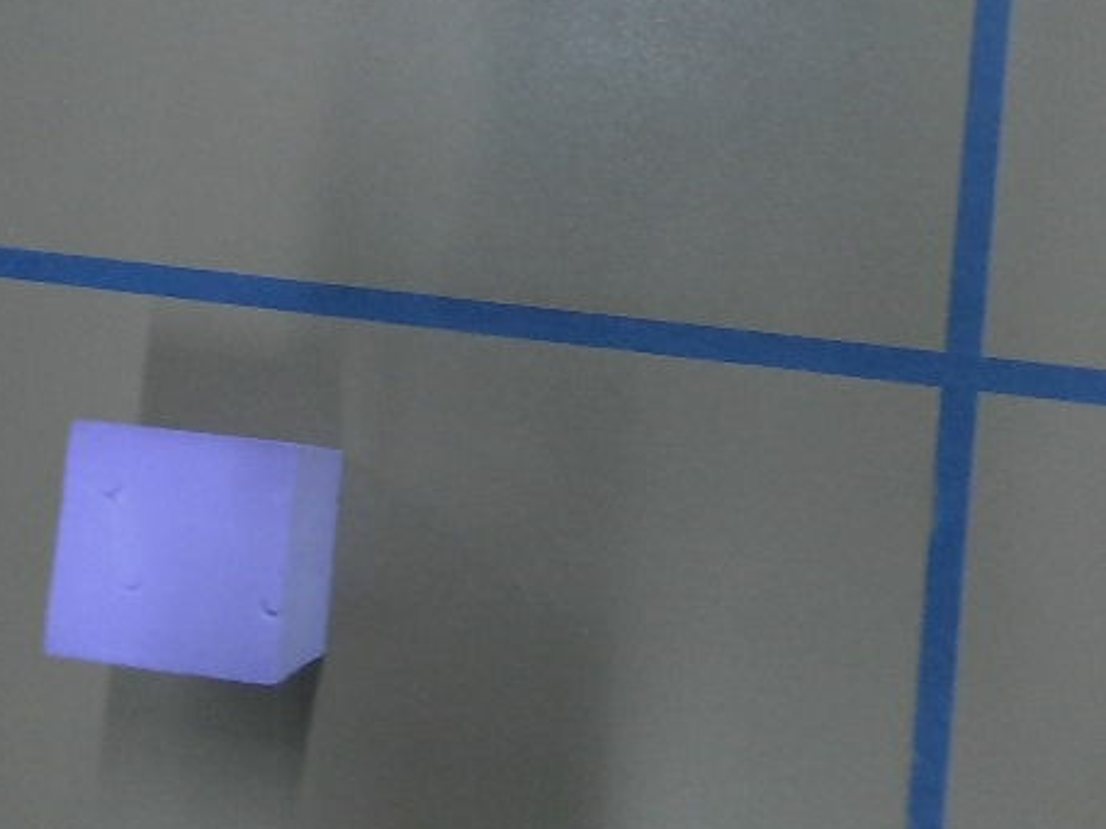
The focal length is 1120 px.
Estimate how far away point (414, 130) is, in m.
0.350
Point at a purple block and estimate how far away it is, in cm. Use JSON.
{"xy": [193, 555], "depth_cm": 28.4}
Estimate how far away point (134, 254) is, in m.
0.358
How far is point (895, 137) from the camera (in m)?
0.331
